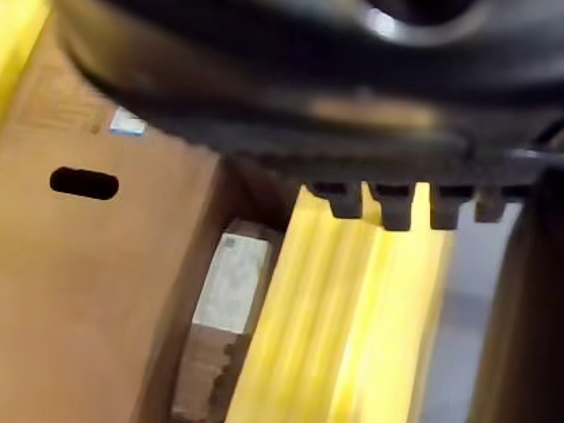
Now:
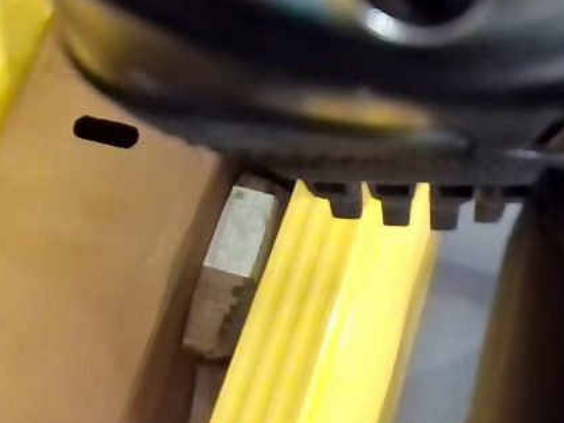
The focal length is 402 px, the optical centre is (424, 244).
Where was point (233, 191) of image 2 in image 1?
[222, 239]
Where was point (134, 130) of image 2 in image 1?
[114, 179]
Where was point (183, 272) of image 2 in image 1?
[170, 330]
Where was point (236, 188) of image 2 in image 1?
[225, 236]
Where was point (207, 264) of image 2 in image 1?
[196, 321]
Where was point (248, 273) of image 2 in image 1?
[241, 329]
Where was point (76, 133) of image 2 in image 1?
[52, 186]
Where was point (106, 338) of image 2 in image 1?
[87, 410]
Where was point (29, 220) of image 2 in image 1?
[3, 283]
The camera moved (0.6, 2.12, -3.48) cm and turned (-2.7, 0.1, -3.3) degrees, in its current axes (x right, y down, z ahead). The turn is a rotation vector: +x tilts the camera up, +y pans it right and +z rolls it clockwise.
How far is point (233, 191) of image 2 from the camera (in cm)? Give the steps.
Match in image 1: (222, 239)
Lens distortion: small
With the camera's turn undone = (222, 239) rotated by (2.7, -0.1, 3.3) degrees = (222, 208)
Parallax in y = 208 - 191 = 17 px
Pixels from centre = 208 - 244 = -36 px
Depth = (focal length · move down - pixels from centre · move ahead) / parallax = (402 · 2.12 - (-36) · (-3.48)) / 17 = (852.24 - 125.28) / 17 = 726.96 / 17 = 42.8 cm
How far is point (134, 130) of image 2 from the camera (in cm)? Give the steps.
Match in image 1: (114, 179)
Lens distortion: small
With the camera's turn undone = (114, 179) rotated by (2.7, -0.1, 3.3) degrees = (115, 141)
Parallax in x = 115 - 134 = -19 px
Pixels from centre = 115 - 424 = -309 px
Depth = (focal length · move right - pixels from centre · move ahead) / parallax = (402 · 0.6 - (-309) · (-3.48)) / (-19) = (241.2 - 1075.32) / (-19) = -834.12 / (-19) = 43.9 cm
